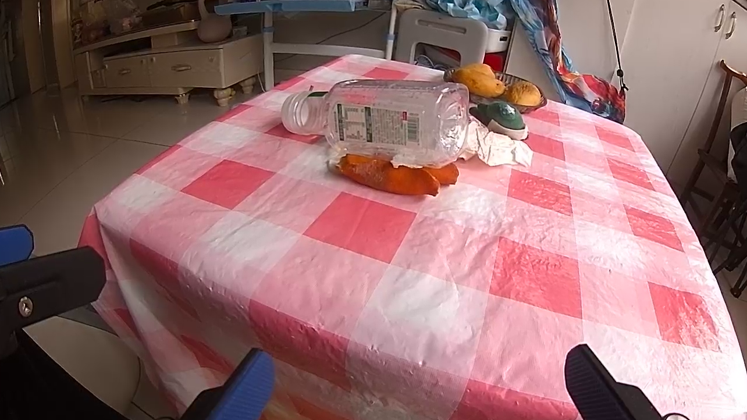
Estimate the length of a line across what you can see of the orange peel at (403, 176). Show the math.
True span ≈ 9.4 cm
Edges: (330, 170), (456, 181)
Span in the image = √((456 - 330)² + (181 - 170)²) = 126 px
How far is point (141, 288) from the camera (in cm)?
21.5
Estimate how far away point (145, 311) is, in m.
0.23
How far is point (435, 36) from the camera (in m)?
1.09
